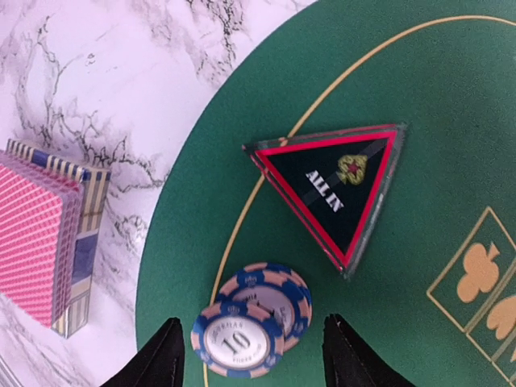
Going left to right through the image, is the chip near (237,338) the first of the chip near (237,338) and the black triangular button near (332,176) you would count? yes
Looking at a see-through print of this image from the printed side, is the black triangular button near (332,176) to the right or left of the chip near (237,338)? right
